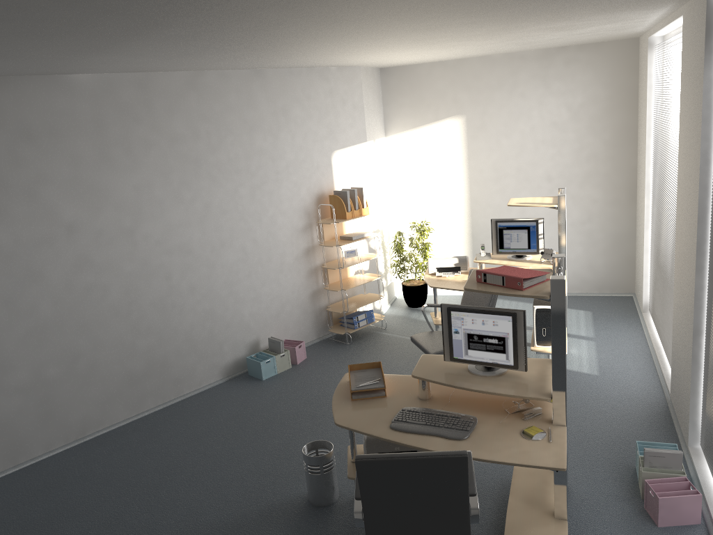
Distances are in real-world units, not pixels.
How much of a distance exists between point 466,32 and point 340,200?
2491mm

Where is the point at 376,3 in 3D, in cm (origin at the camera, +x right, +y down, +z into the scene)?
(10, -127, 298)

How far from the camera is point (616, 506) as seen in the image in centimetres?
380

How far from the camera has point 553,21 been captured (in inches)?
176

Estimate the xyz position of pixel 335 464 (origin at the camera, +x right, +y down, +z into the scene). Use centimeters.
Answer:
(-15, 145, 454)

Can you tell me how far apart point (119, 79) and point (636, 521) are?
499cm

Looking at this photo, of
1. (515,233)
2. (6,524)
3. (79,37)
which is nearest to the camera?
(79,37)

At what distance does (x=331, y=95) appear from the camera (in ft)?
22.3

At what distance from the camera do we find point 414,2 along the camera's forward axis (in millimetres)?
3063

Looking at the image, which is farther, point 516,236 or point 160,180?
point 516,236

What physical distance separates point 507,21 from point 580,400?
304 cm

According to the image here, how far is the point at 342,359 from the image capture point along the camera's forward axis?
6462 mm

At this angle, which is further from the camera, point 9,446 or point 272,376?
point 272,376

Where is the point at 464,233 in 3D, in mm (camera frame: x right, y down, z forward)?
(1407, -448, 8021)

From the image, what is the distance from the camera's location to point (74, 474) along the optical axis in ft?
15.6

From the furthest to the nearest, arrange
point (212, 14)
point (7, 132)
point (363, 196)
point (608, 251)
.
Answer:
1. point (608, 251)
2. point (363, 196)
3. point (7, 132)
4. point (212, 14)

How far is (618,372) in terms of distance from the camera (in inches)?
219

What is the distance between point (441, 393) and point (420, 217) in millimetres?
4520

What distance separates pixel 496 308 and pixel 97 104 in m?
3.64

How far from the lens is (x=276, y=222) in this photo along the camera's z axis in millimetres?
6471

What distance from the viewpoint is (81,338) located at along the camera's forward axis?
5175 mm

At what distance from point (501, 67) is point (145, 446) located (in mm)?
5661

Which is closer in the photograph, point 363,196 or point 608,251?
point 363,196
